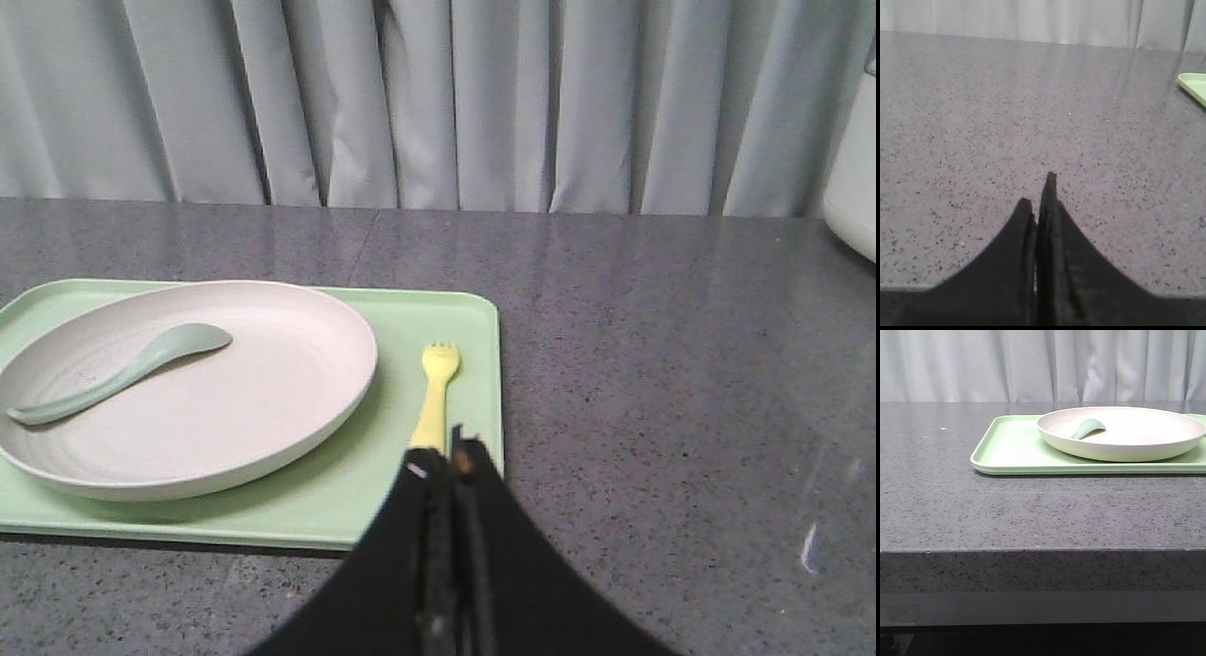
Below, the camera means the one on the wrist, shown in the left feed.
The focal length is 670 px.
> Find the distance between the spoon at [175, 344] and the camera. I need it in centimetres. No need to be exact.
45
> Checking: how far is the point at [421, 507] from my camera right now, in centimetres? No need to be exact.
9
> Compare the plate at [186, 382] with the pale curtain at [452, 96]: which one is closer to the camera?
plate
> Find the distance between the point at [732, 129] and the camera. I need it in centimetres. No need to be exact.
71
